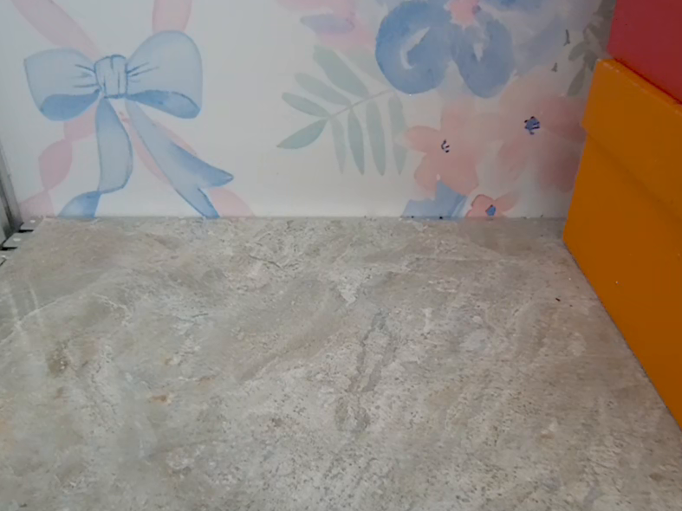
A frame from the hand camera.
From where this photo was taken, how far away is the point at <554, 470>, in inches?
10.2 in
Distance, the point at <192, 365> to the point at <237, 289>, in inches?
3.0 in
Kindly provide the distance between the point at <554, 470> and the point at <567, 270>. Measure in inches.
6.8 in
